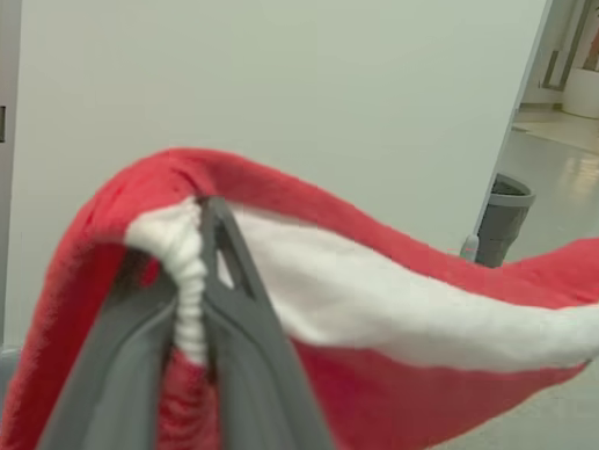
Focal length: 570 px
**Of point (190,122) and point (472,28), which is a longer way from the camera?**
Point (472,28).

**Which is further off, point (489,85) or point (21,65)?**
Point (489,85).

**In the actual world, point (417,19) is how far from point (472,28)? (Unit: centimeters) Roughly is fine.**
15cm.

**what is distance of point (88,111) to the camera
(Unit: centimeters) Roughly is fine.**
53cm.

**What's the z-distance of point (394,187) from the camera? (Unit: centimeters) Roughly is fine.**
96cm.

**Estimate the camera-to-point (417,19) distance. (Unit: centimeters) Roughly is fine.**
85cm.

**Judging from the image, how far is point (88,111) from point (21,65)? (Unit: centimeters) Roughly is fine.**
8cm.

